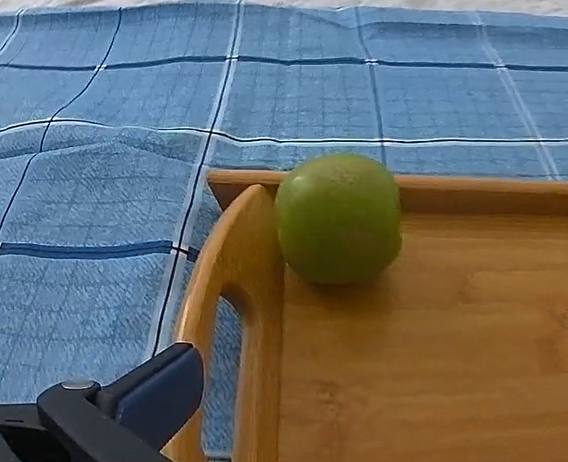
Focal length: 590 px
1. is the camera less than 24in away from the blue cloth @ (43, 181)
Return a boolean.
True
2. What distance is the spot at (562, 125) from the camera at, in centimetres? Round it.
~38cm.
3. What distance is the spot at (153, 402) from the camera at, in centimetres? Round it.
~11cm.
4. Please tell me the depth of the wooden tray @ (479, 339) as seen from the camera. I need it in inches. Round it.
~9in.
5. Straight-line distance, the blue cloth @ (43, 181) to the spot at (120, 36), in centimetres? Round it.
~20cm.
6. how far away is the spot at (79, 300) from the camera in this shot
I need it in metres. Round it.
~0.26m.
